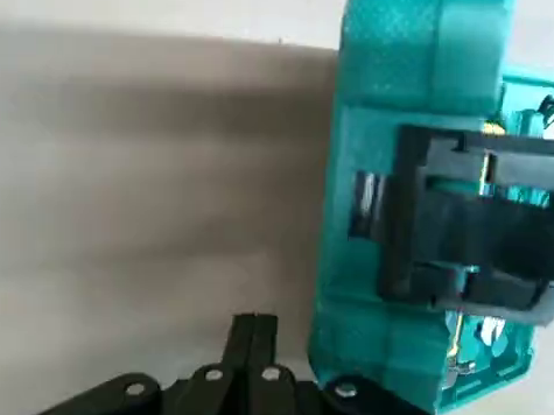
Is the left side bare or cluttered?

Bare

If I'm looking through this camera, how far away is the dark latch located at (483, 226)? Round it.

18 centimetres

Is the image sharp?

No, the image looks somewhat soft and blurry.

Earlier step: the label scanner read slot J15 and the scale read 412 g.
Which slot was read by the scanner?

The scanner read slot J15.

Judging from the image, how far is the dark latch located at (483, 226) from the surface at (461, 120)? Round it.

4 centimetres

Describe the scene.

A teal plastic case with a large black fitting fills the right side of the view, with some small metallic items visible in it. The left side is a plain greyish-brown area with soft shadows. Black gripper parts with screws show along the bottom edge.

Less than 70 centimetres from the camera: is that where the surface at (203, 266) is?

Yes

